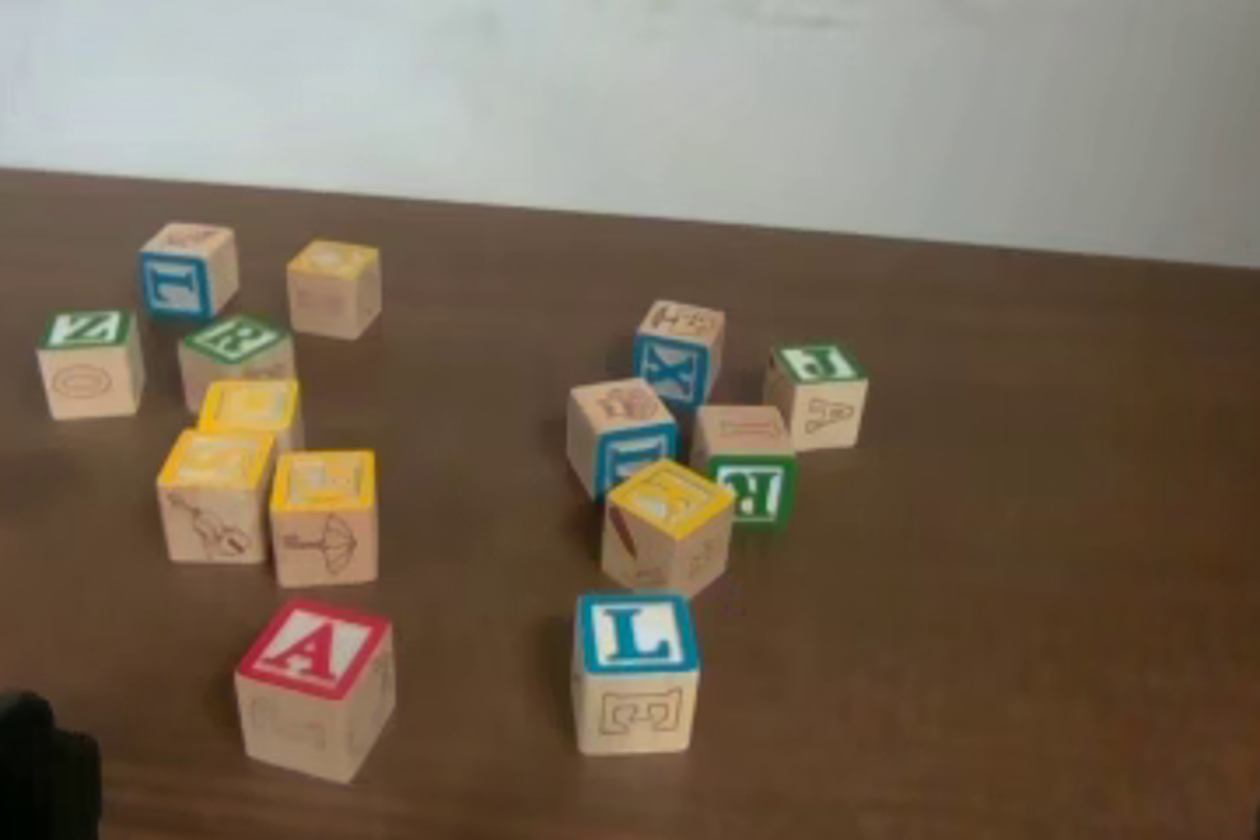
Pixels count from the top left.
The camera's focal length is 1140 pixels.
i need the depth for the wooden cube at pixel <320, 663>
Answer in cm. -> About 28.5 cm
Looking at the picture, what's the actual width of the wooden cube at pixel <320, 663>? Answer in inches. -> About 1.6 in
